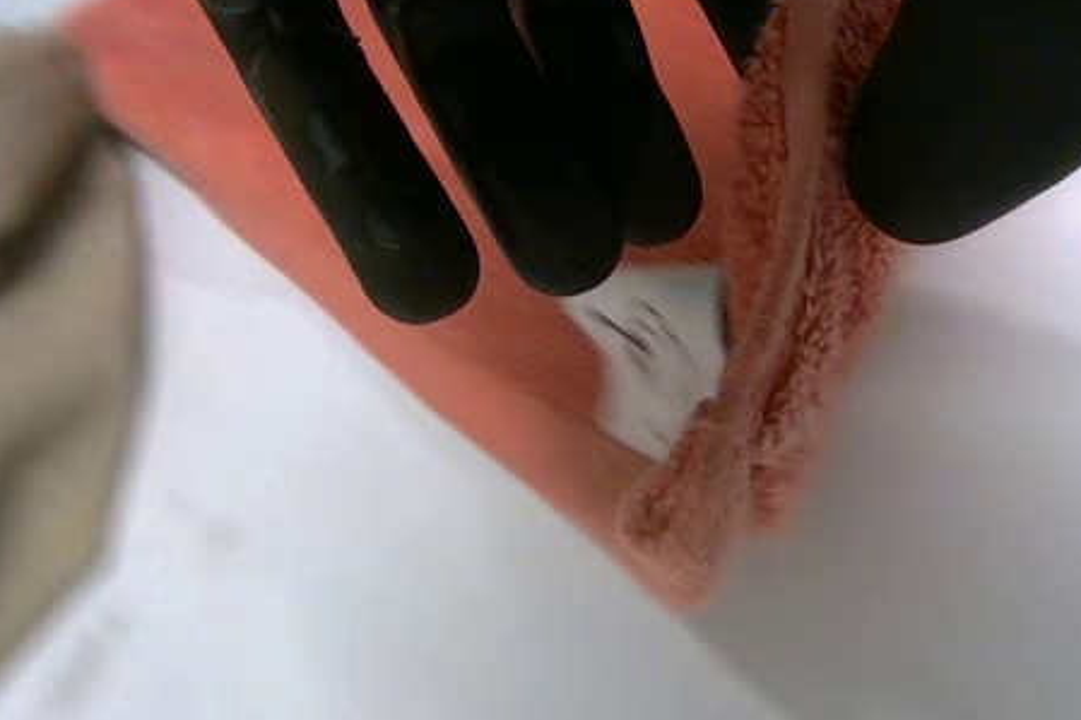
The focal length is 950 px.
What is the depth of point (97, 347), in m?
0.272
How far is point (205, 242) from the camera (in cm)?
29.4
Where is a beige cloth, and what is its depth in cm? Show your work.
Position in the image: (20, 237)
Opposite edges: (20, 34), (20, 641)
Span in pixels = 641 - 34 = 607 px
Actual span: about 17.8 cm
Depth = focal length * actual span / span in pixels = 950 * 17.8 / 607 = 27.9 cm
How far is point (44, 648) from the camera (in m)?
0.237
